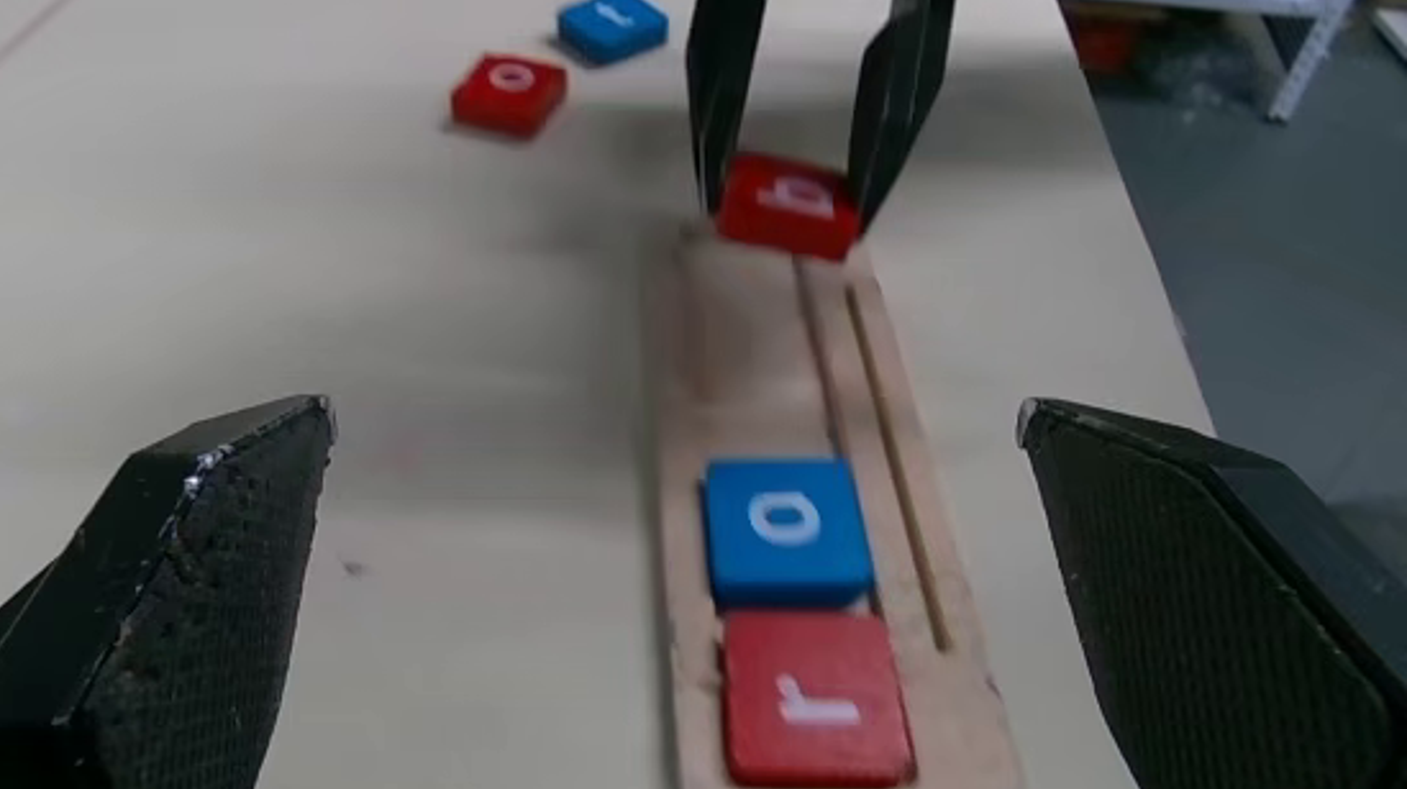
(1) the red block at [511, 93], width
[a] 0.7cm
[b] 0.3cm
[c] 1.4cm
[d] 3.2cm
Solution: d
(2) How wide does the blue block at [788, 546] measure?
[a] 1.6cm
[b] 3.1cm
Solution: b
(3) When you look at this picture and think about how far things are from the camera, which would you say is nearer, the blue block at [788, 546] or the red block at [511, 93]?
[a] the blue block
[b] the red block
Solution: a
